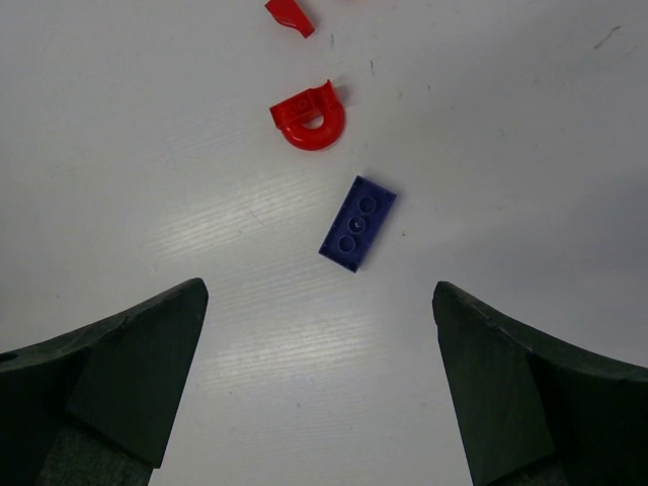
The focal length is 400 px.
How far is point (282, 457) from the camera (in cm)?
33.2
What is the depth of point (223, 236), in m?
0.324
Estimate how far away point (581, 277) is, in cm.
27.0
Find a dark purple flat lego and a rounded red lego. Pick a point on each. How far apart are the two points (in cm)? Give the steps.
Dark purple flat lego: pixel (358, 224), depth ≈ 29.2 cm
Rounded red lego: pixel (309, 116), depth ≈ 28.9 cm
Gap in the image plane ≈ 8.6 cm
Depth gap = 29.2 - 28.9 = 0.3 cm
Total distance = √(gap in the image plane² + depth gap²) = √(8.6² + 0.3²) = 8.6 cm
